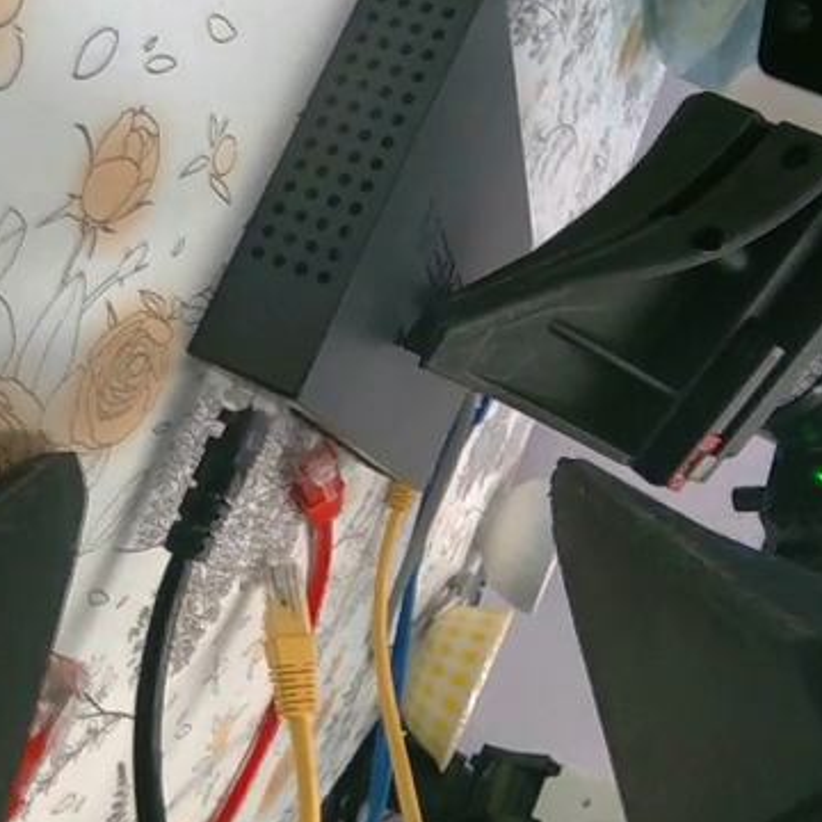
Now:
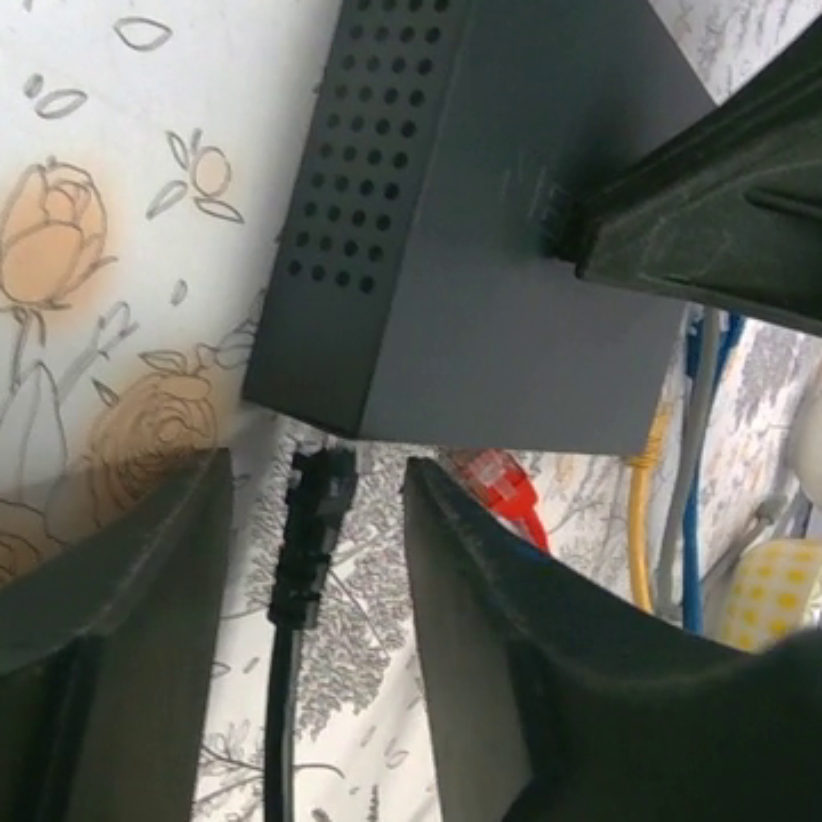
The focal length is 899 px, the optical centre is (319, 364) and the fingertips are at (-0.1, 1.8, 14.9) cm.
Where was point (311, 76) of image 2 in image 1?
[299, 103]
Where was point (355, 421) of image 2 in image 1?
[295, 387]
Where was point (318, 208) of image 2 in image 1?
[286, 209]
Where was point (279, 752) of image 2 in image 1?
[154, 673]
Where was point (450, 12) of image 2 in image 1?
[425, 85]
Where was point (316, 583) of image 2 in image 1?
[214, 523]
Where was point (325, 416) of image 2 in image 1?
[268, 378]
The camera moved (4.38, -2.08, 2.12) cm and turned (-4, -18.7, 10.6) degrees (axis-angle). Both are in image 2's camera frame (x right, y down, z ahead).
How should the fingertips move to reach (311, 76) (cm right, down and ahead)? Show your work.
Match in image 1: (299, 103)
Lens distortion: small
Without the rotation = (299, 103) rotated by (4, 18.7, -10.6) degrees = (544, 2)
Parallax in x = 544 − 311 = 233 px
Pixels from centre = 544 − 319 = 225 px
Depth = (focal length × move right − pixels from centre × move ahead) / parallax = (899 × 4.38 − 225 × 2.12) / 233 = (3937.62 − 477) / 233 = 3460.62 / 233 = 14.9 cm
Right of the camera = (x − centre x) × depth / focal length = (311 − 319) × 14.9 / 899 = -0.1 cm
Down from the camera = (y − centre y) × depth / focal length = (76 − 364) × 14.9 / 899 = -4.8 cm
Offset = (right, down, depth) − fingertips = (-0.1, -4.8, 14.9) − (-0.1, 1.8, 14.9) = (0.0, -6.6, 0.0) cm
Would closing now pinch that exact spot? no
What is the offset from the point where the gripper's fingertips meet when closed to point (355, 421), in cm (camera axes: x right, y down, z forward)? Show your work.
Match in image 1: (295, 387)
Lens distortion: small
Without the rotation = (295, 387) rotated by (4, 18.7, -10.6) degrees = (594, 300)
Parallax in x = 594 − 355 = 239 px
Pixels from centre = 594 − 319 = 275 px
Depth = (focal length × move right − pixels from centre × move ahead) / parallax = (899 × 4.38 − 275 × 2.12) / 239 = (3937.62 − 583) / 239 = 3354.62 / 239 = 14.0 cm
Right of the camera = (x − centre x) × depth / focal length = (355 − 319) × 14.0 / 899 = 0.6 cm
Down from the camera = (y − centre y) × depth / focal length = (421 − 364) × 14.0 / 899 = 0.9 cm
Offset = (right, down, depth) − fingertips = (0.6, 0.9, 14.0) − (-0.1, 1.8, 14.9) = (0.7, -0.9, -0.9) cm
Would closing now pinch that exact spot? maybe
